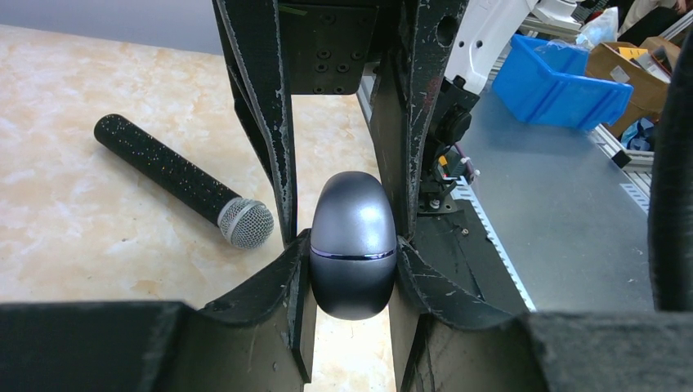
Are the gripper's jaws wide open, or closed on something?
Closed on an object

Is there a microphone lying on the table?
Yes, on the left.

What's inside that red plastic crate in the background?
The plastic crate is blue, not red.

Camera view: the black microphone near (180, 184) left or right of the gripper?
left

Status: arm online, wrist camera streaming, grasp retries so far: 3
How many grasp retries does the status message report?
The status message reports 3 grasp retries.

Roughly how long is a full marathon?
A full marathon is about 42.2 kilometres long.

